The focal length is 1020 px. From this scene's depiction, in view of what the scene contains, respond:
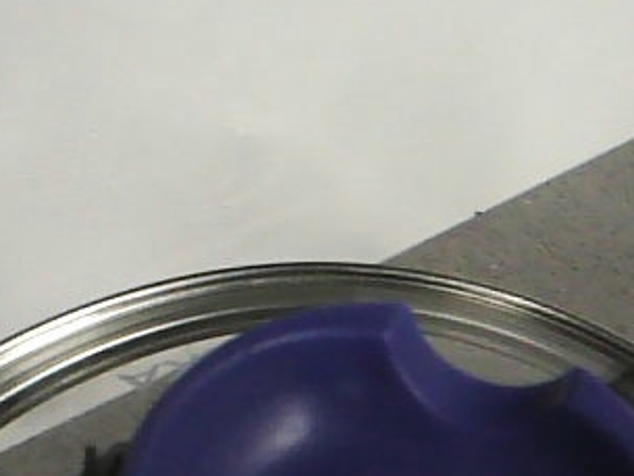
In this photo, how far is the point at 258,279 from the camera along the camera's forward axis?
0.660 ft

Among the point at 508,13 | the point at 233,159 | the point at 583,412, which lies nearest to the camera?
the point at 583,412

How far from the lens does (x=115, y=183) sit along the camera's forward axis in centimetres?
40.3

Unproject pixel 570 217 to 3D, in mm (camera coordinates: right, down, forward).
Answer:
(136, -11, 541)

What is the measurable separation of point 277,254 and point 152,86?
11.2 cm

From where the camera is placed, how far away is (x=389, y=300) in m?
0.199

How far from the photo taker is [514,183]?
552 millimetres

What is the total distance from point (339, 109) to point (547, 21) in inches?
4.98

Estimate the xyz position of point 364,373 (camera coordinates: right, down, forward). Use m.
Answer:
(0.005, 0.014, 0.108)

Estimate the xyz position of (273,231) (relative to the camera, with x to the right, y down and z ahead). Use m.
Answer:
(-0.019, -0.003, 0.464)

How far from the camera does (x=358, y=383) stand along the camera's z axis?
0.354 feet

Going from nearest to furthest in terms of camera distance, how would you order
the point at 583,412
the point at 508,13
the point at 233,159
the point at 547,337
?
the point at 583,412, the point at 547,337, the point at 233,159, the point at 508,13

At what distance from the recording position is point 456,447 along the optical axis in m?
0.104

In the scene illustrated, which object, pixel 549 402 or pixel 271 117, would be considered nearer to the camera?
pixel 549 402

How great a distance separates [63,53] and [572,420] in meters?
0.296

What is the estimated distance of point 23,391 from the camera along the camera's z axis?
17.9 cm

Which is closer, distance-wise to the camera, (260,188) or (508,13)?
(260,188)

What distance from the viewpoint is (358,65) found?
0.443 m

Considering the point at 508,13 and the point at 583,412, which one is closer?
the point at 583,412

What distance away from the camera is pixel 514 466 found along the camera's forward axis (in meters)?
0.103

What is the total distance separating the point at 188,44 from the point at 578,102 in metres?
0.249

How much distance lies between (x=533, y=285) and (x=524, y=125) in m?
0.090

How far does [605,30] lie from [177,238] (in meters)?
0.256
